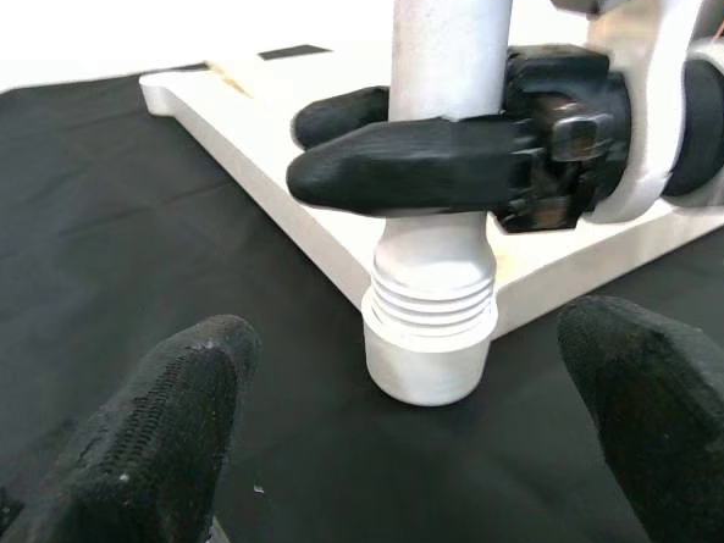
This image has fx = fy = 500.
Seen from the camera, pixel (309, 371) lies at a depth of 23.7 cm.
Measured in 3D, the distance from pixel (260, 209) to pixel (121, 325) is 13.1 cm.
From the lens, pixel (260, 209) is about 35.8 cm away.
The depth at pixel (282, 460) is 20.0 cm.
In camera coordinates, pixel (420, 97) has a depth of 13.4 cm.
